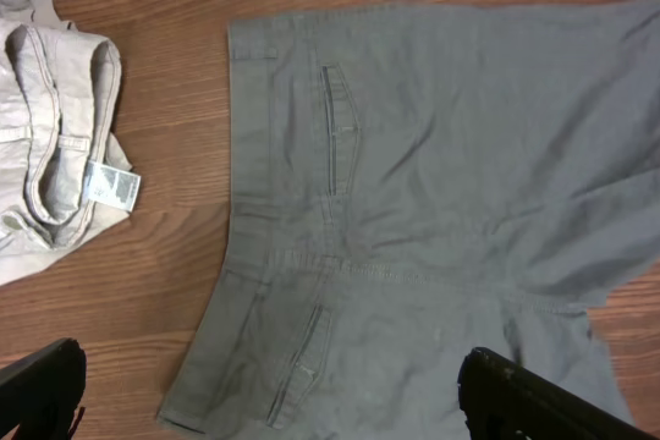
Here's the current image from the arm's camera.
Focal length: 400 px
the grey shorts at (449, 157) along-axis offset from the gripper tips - 33 cm
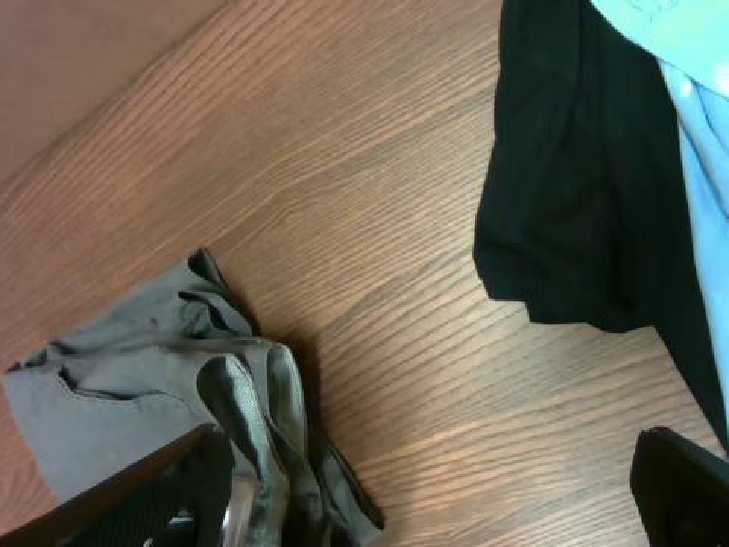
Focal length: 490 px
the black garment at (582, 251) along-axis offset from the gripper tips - 22 cm
